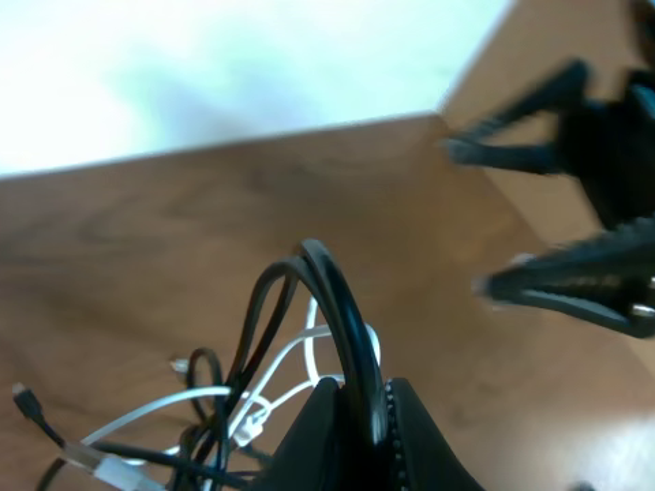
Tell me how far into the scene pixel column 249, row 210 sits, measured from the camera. 682 mm
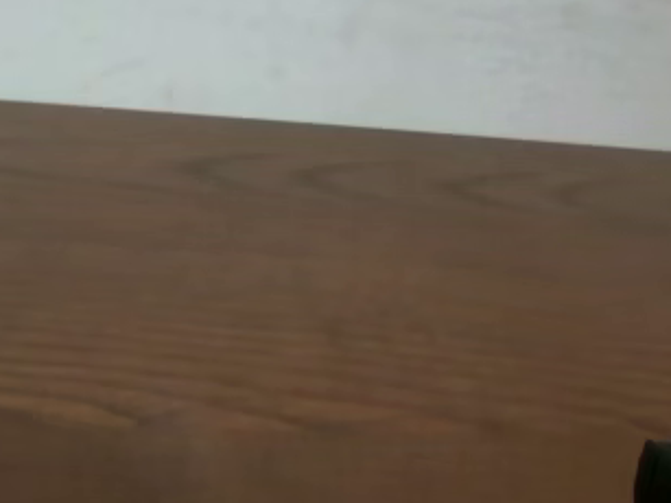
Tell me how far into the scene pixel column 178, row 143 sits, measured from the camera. 556 mm
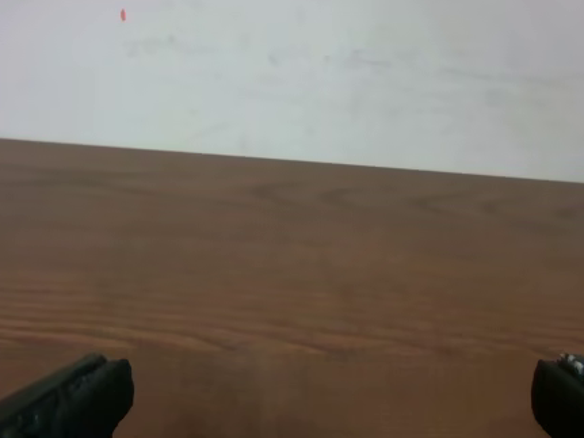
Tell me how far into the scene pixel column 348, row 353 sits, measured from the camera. 323 mm
